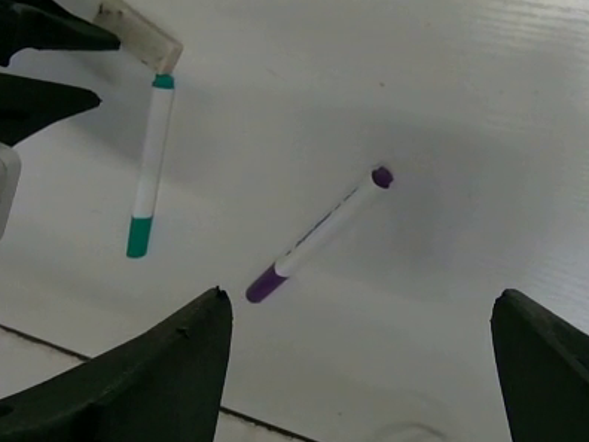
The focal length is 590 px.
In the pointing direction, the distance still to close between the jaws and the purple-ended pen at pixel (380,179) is 145 millimetres.
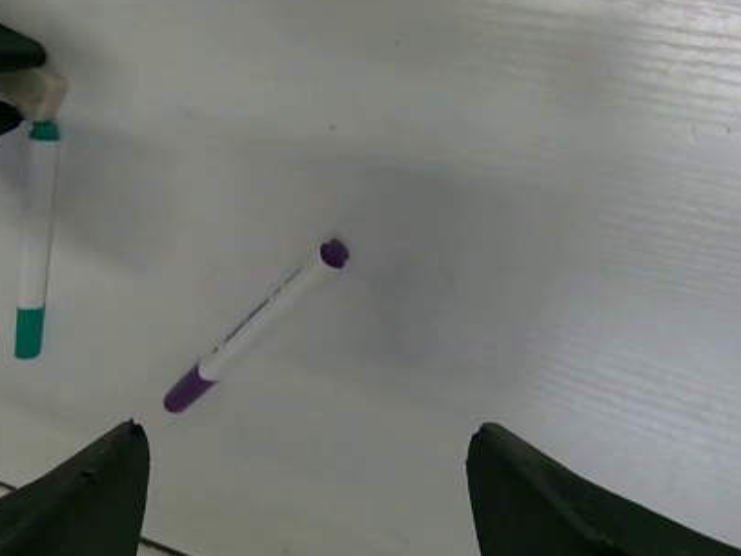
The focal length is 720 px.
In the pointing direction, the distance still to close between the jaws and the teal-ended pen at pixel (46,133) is 199 millimetres.
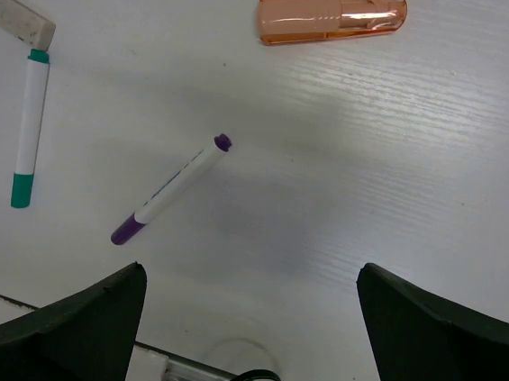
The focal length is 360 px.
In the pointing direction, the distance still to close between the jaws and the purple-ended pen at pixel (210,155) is 112 millimetres.
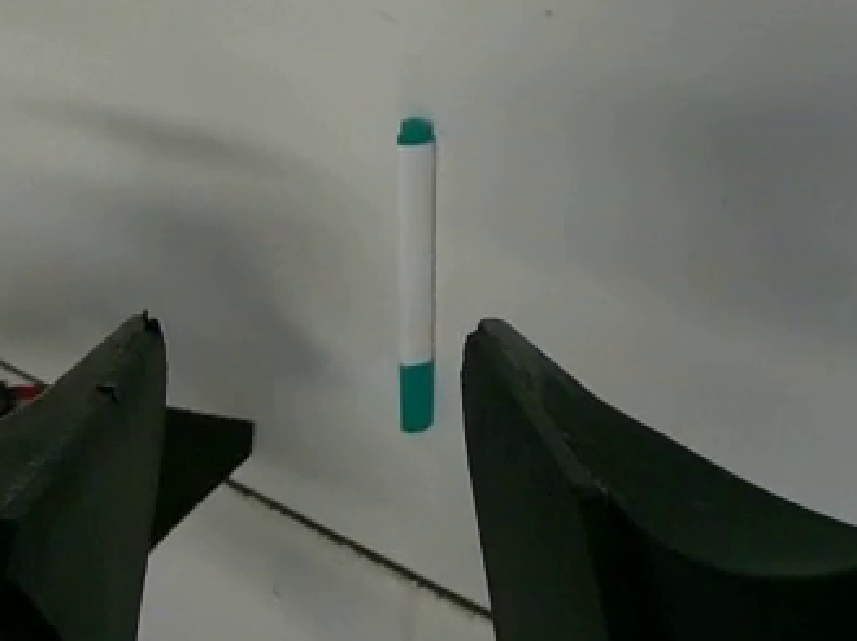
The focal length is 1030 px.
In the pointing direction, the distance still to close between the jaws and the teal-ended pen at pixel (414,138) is 169 millimetres.
